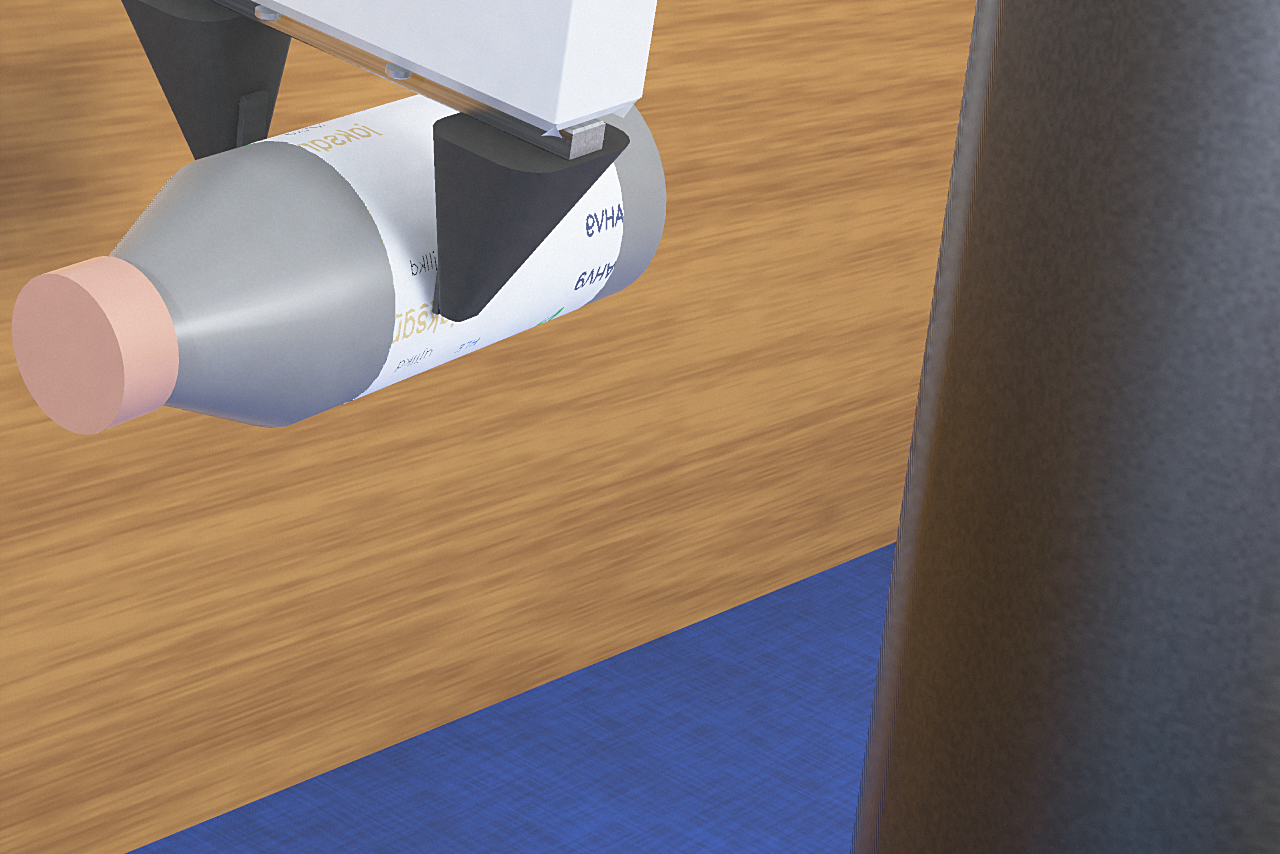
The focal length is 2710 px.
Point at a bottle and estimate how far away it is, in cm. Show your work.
Pixel: (307, 278)
Endpoints: (288, 132), (388, 385)
Apparent size = sqrt((388 - 288)**2 + (385 - 132)**2) = 272 px
True size ~ 5.2 cm
Distance = focal length * true size / apparent size = 2710 * 5.2 / 272 = 51.8 cm
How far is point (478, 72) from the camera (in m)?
0.484
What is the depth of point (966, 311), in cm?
21.9
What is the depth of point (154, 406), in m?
0.491
